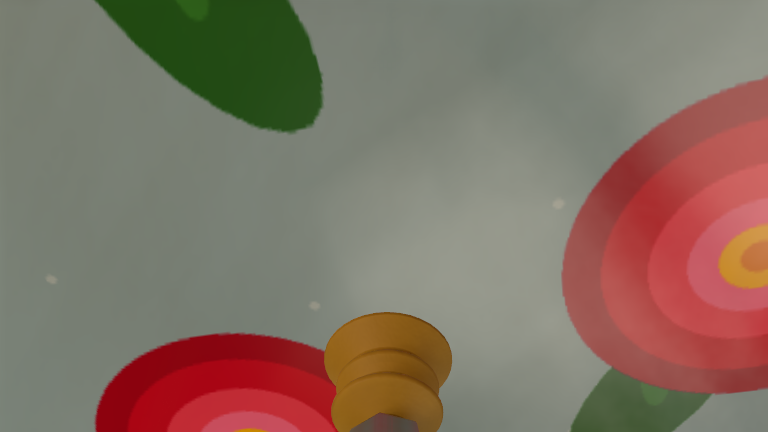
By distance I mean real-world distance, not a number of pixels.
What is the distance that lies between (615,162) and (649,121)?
0.022 metres

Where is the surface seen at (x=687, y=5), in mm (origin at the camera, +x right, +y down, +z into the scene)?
(112, -78, 250)

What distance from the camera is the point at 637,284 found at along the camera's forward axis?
1.053ft

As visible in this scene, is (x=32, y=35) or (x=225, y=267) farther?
(x=225, y=267)

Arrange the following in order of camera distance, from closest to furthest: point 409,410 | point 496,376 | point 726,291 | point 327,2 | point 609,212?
point 409,410 < point 327,2 < point 609,212 < point 726,291 < point 496,376

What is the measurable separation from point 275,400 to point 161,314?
0.079 metres

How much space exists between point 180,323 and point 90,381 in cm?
6.9

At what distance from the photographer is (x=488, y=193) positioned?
29.5 centimetres

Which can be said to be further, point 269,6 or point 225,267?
point 225,267

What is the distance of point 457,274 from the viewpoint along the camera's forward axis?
1.048 feet

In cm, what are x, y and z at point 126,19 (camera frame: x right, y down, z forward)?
(-9.7, -7.4, 25.6)

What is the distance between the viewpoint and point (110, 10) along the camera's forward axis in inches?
10.02

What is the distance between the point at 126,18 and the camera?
25.6cm

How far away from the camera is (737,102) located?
0.271m

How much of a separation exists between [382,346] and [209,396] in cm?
27.0

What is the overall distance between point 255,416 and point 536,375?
0.154 m

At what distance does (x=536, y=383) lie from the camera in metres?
0.358

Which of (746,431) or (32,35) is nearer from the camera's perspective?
(32,35)

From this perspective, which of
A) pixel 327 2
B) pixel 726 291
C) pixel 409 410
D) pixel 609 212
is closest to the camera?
pixel 409 410

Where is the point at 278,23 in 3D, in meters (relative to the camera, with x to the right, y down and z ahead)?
(-0.040, -0.073, 0.256)

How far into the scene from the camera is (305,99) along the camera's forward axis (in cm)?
27.3

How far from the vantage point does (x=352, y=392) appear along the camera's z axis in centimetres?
11.7

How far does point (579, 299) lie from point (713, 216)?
2.77 inches
